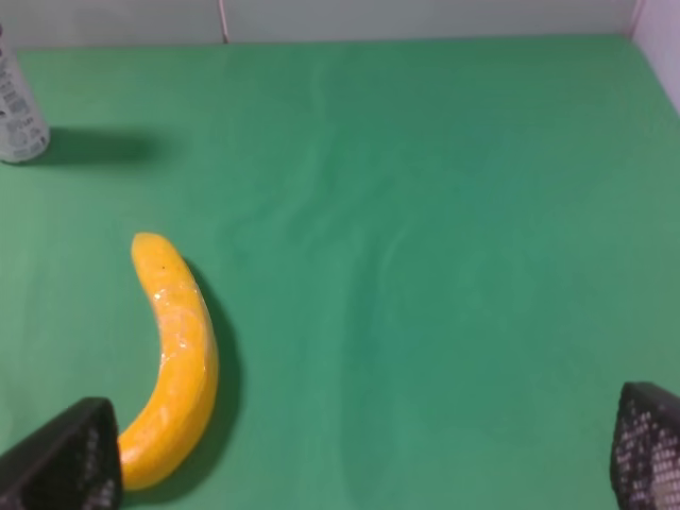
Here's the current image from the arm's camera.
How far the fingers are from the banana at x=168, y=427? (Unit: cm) 25.6 cm
